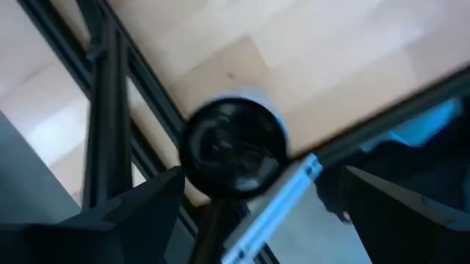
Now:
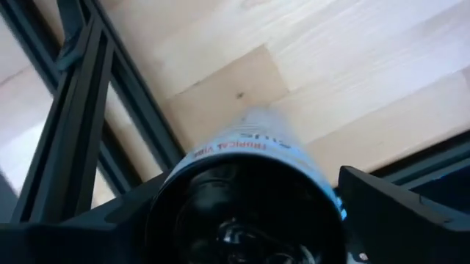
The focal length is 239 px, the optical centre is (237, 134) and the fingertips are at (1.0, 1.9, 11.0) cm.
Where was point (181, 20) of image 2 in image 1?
[177, 17]
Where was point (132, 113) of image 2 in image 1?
[144, 94]
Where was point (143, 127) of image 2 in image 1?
[154, 105]
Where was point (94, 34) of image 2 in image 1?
[112, 31]
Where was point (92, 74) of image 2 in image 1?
[117, 64]
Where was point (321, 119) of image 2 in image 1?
[295, 91]
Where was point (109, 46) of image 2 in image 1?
[122, 41]
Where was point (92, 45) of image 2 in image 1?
[113, 40]
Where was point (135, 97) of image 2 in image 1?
[146, 81]
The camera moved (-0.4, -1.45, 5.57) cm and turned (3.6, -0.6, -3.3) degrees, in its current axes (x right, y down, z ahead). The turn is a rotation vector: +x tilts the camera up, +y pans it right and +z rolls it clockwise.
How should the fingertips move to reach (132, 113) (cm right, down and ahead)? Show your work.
In image 1: (144, 94)
Lens distortion: small
With the camera's turn undone = (144, 94) rotated by (-3.6, 0.6, 3.3) degrees = (150, 104)
Shift in x = 150 − 132 = 18 px
Pixels from centre = 150 − 237 = -87 px
Depth = (focal length × move right − pixels from centre × move ahead) / shift = (239 × (-0.4) − (-87) × 5.57) / 18 = (-95.6 − (-484.59)) / 18 = 388.99 / 18 = 21.6 cm
Right of the camera = (x − centre x) × depth / focal length = (132 − 237) × 21.6 / 239 = -9.5 cm
Down from the camera = (y − centre y) × depth / focal length = (113 − 134) × 21.6 / 239 = -1.9 cm
From the fingertips = (right, down, depth) − fingertips = (-9.5, -1.9, 21.6) − (1.0, 1.9, 11.0) = (-10.5, -3.8, 10.6) cm
Would the fingertips close on that exact spot? no
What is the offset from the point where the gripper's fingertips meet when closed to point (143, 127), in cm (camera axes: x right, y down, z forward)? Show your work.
In image 1: (154, 105)
Lens distortion: small
With the camera's turn undone = (154, 105) rotated by (-3.6, 0.6, 3.3) degrees = (159, 116)
Shift in x = 159 − 143 = 16 px
Pixels from centre = 159 − 237 = -78 px
Depth = (focal length × move right − pixels from centre × move ahead) / shift = (239 × (-0.4) − (-78) × 5.57) / 16 = (-95.6 − (-434.46)) / 16 = 338.86 / 16 = 21.2 cm
Right of the camera = (x − centre x) × depth / focal length = (143 − 237) × 21.2 / 239 = -8.3 cm
Down from the camera = (y − centre y) × depth / focal length = (127 − 134) × 21.2 / 239 = -0.6 cm
From the fingertips = (right, down, depth) − fingertips = (-8.3, -0.6, 21.2) − (1.0, 1.9, 11.0) = (-9.3, -2.5, 10.2) cm
Would the fingertips close on that exact spot? no
